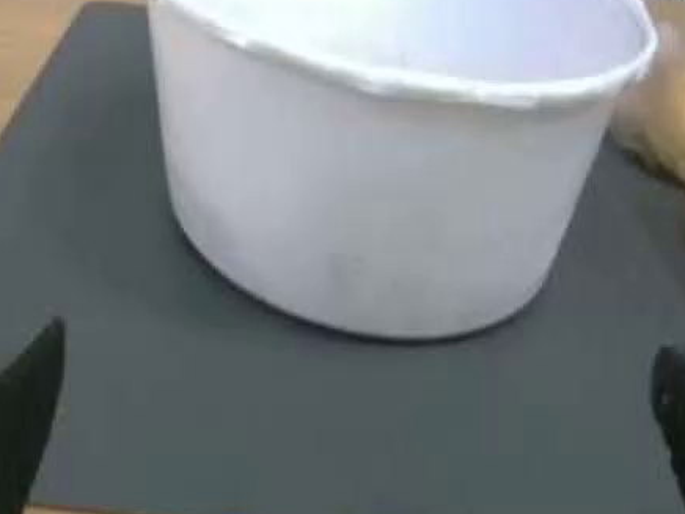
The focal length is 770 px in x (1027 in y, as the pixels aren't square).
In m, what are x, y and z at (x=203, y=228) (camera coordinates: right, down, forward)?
(-0.060, -0.009, 0.329)

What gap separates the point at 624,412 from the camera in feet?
1.007

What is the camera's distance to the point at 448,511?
0.837ft

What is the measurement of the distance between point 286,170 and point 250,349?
5.5cm

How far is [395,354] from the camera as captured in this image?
313 millimetres

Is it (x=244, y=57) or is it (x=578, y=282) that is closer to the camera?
(x=244, y=57)

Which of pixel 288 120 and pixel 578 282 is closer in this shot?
pixel 288 120

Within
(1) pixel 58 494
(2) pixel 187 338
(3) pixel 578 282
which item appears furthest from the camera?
(3) pixel 578 282

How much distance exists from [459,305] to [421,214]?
41mm

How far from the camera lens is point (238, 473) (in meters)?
0.253

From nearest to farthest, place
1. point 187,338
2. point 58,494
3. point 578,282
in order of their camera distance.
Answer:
point 58,494
point 187,338
point 578,282

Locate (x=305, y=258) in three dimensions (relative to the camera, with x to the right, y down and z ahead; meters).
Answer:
(-0.015, 0.001, 0.304)

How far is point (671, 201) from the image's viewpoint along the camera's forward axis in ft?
1.498

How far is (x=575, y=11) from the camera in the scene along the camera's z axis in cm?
39.0

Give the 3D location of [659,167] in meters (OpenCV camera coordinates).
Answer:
(0.191, -0.039, 0.485)

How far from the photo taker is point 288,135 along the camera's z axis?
11.03 inches

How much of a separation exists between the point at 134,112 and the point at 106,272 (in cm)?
13.4

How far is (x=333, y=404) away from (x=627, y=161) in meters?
0.283

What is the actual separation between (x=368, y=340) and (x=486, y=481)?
0.072 metres

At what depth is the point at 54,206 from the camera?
0.357m

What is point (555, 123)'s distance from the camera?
11.41 inches

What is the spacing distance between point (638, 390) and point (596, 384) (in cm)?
1.8

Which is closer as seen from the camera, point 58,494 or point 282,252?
point 58,494
